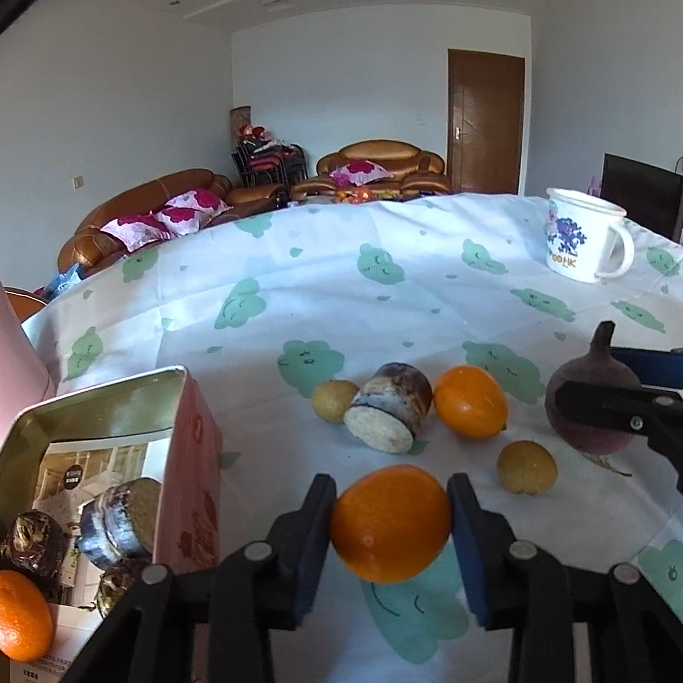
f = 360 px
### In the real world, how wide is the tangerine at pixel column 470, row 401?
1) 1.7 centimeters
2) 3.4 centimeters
2)

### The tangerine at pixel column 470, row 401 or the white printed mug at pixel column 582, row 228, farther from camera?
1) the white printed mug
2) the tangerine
1)

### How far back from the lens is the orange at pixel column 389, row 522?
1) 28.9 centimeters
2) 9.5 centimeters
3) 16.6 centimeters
2)

